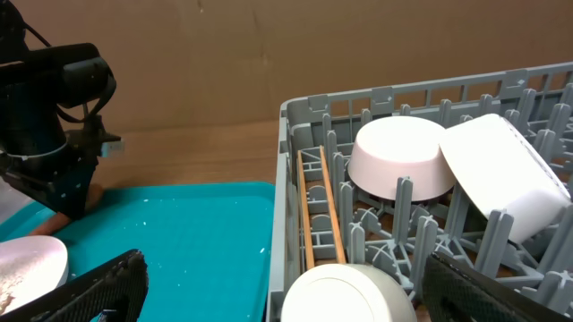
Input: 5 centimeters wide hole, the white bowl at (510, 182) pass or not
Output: no
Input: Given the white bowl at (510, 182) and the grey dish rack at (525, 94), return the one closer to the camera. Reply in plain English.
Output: Between the white bowl at (510, 182) and the grey dish rack at (525, 94), the lens is nearest to the white bowl.
